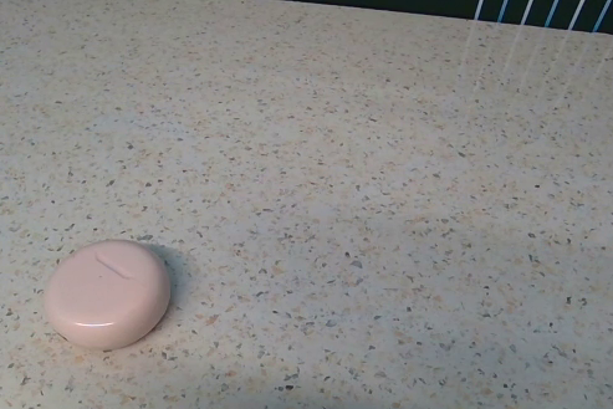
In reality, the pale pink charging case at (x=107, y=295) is 4.8 centimetres wide.
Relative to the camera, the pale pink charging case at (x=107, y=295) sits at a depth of 18.8 centimetres.
